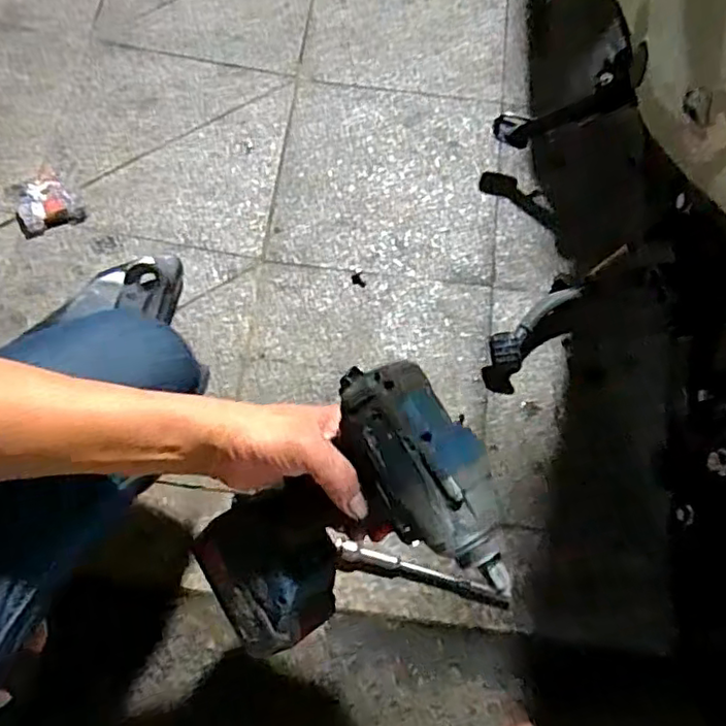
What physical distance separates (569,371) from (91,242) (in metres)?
0.619

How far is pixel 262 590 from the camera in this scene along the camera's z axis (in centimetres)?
46.8

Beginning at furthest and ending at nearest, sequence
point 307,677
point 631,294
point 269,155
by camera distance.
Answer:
point 269,155
point 631,294
point 307,677

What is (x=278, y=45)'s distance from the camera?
934 millimetres

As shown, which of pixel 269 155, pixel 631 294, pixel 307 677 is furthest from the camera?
pixel 269 155

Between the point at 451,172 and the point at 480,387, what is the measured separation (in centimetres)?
31.1

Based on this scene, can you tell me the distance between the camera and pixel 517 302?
80.2 cm

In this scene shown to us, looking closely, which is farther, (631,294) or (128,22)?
(128,22)

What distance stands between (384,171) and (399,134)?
66mm

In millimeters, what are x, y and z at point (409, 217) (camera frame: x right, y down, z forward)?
(63, -197, 845)

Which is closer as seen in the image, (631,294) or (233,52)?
(631,294)

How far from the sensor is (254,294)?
80.1 cm

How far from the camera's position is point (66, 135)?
83.7 centimetres

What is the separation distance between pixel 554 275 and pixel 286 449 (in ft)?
1.753

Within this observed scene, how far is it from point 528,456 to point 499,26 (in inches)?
25.87

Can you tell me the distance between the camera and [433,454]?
0.378 m

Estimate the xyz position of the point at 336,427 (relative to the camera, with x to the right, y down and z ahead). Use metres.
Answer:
(-0.018, 0.045, 0.440)

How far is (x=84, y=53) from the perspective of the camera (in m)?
0.906

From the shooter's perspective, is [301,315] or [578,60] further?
[578,60]

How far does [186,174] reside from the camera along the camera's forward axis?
0.837m

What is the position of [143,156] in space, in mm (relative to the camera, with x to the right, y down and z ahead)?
(-293, -276, 838)

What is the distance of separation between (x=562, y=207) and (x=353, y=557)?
509 millimetres

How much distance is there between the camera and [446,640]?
67.4cm
